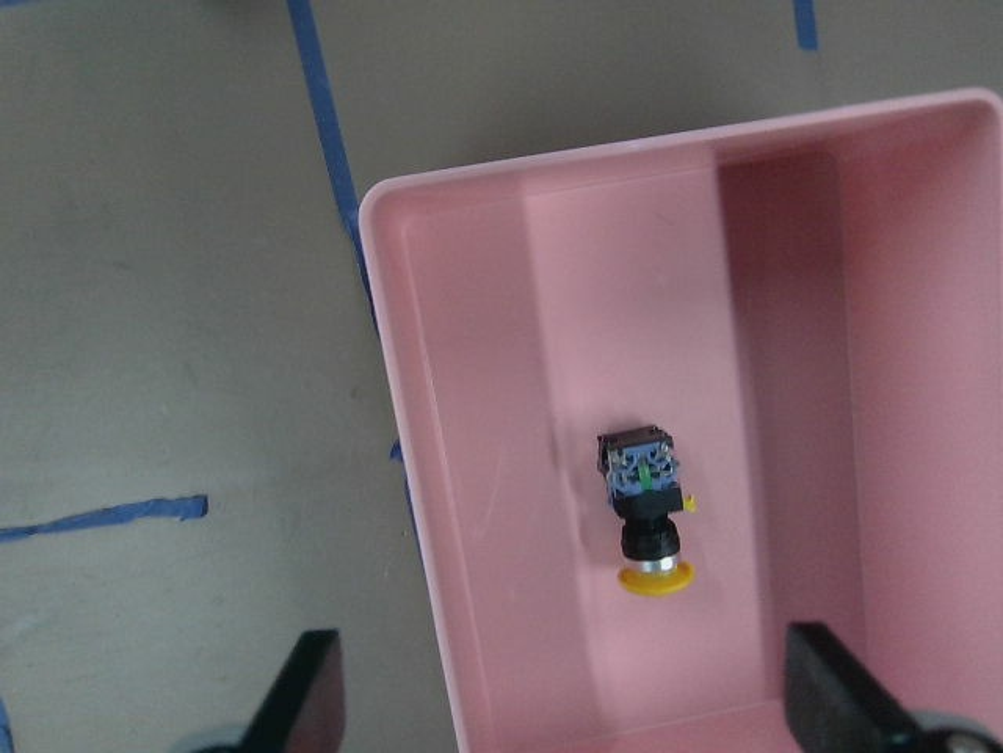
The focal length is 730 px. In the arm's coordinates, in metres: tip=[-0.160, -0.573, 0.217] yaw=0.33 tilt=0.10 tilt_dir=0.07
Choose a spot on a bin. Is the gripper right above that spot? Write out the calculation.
Bin: at (409, 440)
Going straight down, the gripper lands at: (489, 438)
Gap right in the picture ~ -0.036 m
Gap up in the picture ~ 0.023 m
Picture right, in the arm's axes = (cos(yaw), sin(yaw)) = (cos(0.33), sin(0.33)) = (0.946, 0.324)
Picture up, in the arm's axes = (-sin(yaw), cos(yaw)) = (-0.324, 0.946)
Move = gap right * picture right + gap up * picture up = -0.036 * (0.946, 0.324) + 0.023 * (-0.324, 0.946) = (-0.042, 0.010) m
Goal = tip + move = (-0.160, -0.573) + (-0.042, 0.010) = (-0.202, -0.563) m
Distance to move = sqrt((-0.042)**2 + 0.010**2) = 0.043 m
Lined up (within 0.02 m)? 0.043 >= 0.02, so no
